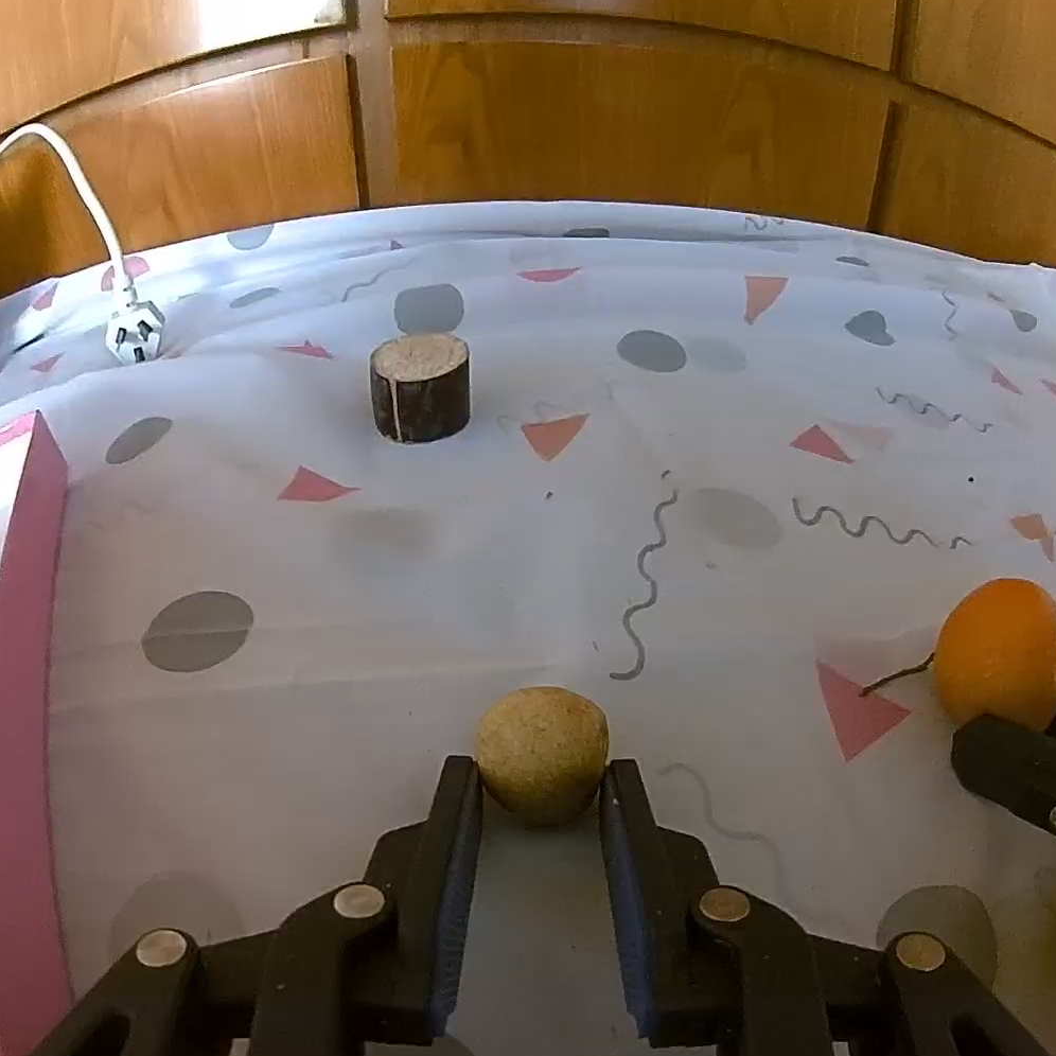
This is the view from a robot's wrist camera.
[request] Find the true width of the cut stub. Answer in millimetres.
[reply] about 33 millimeters
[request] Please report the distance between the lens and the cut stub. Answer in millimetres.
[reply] about 199 millimeters
